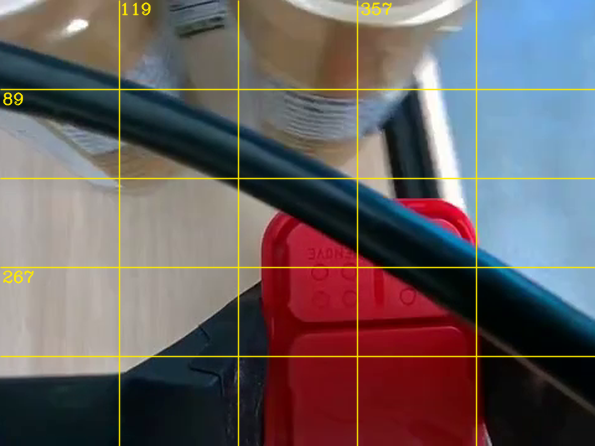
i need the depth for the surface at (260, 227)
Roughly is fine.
7 inches, roughly.
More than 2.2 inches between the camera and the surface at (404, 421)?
Yes.
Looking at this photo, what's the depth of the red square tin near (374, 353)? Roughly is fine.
Roughly 3 inches.
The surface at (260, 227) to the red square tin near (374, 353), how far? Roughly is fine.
My estimate is 4 inches.
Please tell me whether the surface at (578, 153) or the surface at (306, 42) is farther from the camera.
I think the surface at (578, 153).
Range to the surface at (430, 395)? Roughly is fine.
3 inches.
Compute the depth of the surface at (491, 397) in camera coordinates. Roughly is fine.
3 inches, roughly.
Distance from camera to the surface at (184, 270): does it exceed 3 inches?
Yes.
